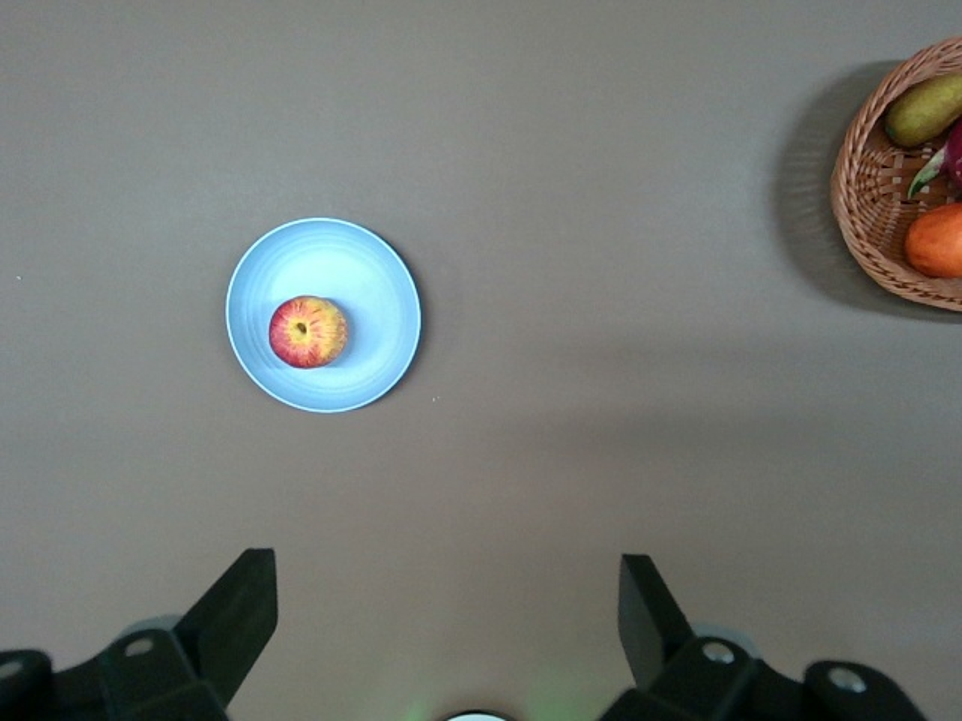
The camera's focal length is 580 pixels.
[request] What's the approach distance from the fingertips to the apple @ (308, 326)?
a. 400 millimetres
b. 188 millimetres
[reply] a
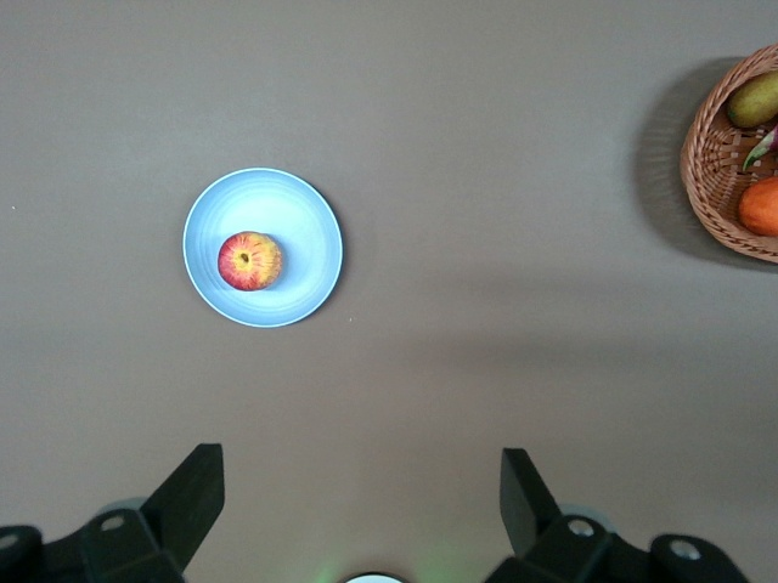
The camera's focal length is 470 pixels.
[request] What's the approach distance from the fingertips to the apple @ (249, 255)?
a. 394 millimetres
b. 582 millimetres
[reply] a
